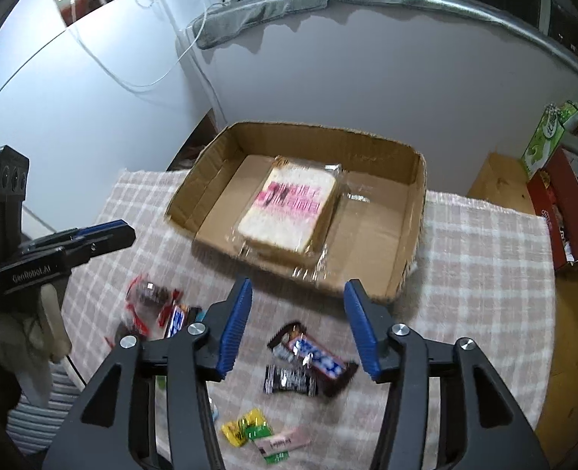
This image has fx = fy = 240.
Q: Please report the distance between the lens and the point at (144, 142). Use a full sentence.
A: The point at (144, 142) appears at a camera distance of 0.505 m.
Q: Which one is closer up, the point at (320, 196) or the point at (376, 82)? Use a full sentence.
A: Measured from the camera, the closer of the point at (320, 196) and the point at (376, 82) is the point at (320, 196).
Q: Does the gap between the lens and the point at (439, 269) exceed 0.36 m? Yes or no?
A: no
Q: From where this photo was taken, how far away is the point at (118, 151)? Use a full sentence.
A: The scene depth at the point at (118, 151) is 0.434 m.
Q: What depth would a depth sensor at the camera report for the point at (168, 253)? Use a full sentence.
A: The point at (168, 253) appears at a camera distance of 0.300 m.
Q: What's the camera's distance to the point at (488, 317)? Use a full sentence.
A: Relative to the camera, the point at (488, 317) sits at a depth of 0.172 m.
